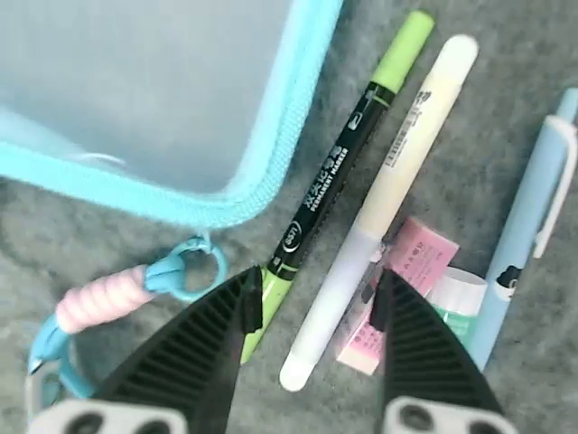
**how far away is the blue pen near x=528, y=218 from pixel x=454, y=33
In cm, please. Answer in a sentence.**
The segment joining pixel x=454, y=33 and the blue pen near x=528, y=218 has a length of 7.1 centimetres.

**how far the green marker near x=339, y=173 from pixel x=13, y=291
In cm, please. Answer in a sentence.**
The straight-line distance between the green marker near x=339, y=173 and pixel x=13, y=291 is 13.3 centimetres.

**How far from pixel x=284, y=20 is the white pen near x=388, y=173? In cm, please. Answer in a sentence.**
In the real scene, the white pen near x=388, y=173 and pixel x=284, y=20 are separated by 6.3 centimetres, point to point.

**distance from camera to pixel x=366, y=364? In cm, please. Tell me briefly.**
Pixel x=366, y=364 sits 15.4 centimetres from the camera.

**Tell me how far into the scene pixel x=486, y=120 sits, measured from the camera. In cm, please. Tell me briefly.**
The distance between the lens and pixel x=486, y=120 is 14.7 centimetres.

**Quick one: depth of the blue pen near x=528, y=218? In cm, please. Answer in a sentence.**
From where the picture was taken, the blue pen near x=528, y=218 is about 15.0 centimetres away.

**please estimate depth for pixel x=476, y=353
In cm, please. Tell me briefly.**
Pixel x=476, y=353 has a depth from the camera of 15.5 centimetres.

